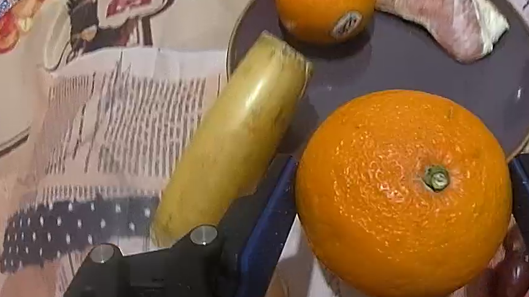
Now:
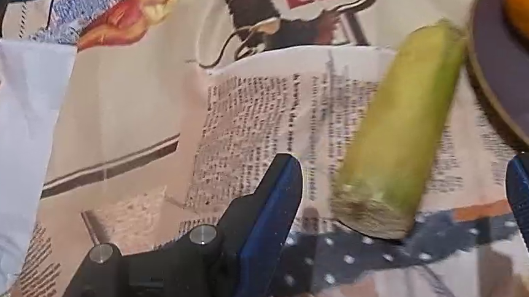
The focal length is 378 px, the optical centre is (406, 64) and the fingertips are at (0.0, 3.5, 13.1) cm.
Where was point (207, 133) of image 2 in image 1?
[45, 125]
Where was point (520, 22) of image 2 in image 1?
[284, 19]
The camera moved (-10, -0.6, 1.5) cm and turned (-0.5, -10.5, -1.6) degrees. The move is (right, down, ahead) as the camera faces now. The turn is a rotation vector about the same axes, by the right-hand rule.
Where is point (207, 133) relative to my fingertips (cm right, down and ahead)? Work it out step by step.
In image 1: (45, 125)
Lens distortion: too large to triangulate
Depth ≈ 19.1 cm
Right of the camera ≈ -11.3 cm
Down from the camera ≈ 4.0 cm
Offset = (right, down, depth) - fingertips = (-11.3, 4.0, 19.1) - (0.0, 3.5, 13.1) = (-11.3, 0.5, 6.0) cm
If I closed now, would that point be between the fingertips? no
